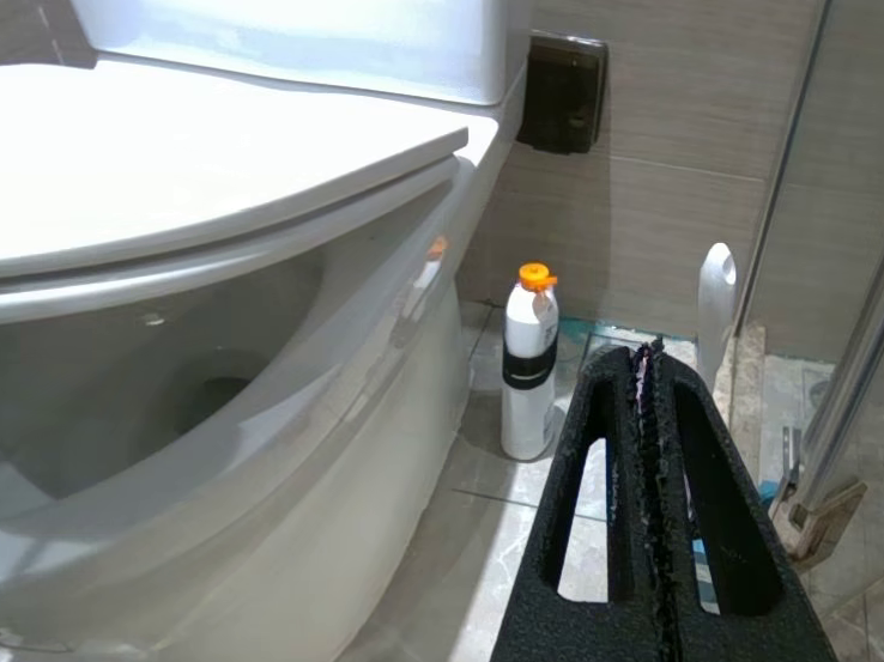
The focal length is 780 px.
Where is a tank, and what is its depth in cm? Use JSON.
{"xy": [427, 38], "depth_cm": 67.4}
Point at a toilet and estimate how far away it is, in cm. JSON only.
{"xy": [128, 356], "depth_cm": 66.7}
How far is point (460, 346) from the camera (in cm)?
94.4
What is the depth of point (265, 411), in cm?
45.7
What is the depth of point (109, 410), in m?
0.648
